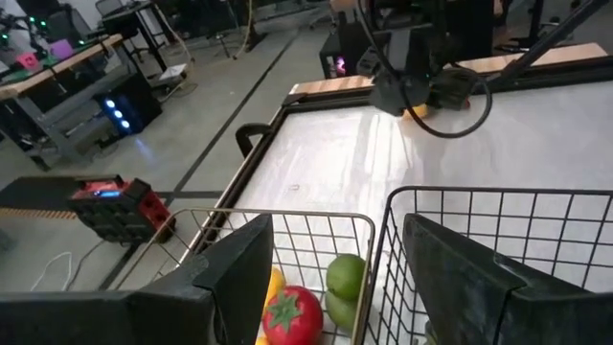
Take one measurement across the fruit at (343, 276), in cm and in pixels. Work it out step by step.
Physical size: about 4.9 cm
Opposite edges: (339, 297), (349, 254)
Size in the image = sqrt((349 - 339)^2 + (297 - 254)^2) = 44 px
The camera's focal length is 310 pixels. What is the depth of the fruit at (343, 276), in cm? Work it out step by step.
Distance = focal length * physical size / size in the image = 310 * 4.9 / 44 = 34.5 cm
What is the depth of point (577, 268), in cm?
35.5
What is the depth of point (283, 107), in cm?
84.5
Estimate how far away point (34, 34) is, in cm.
308.3
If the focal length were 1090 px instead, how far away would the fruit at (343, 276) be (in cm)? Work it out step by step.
Distance = focal length * physical size / size in the image = 1090 * 4.9 / 44 = 121.4 cm
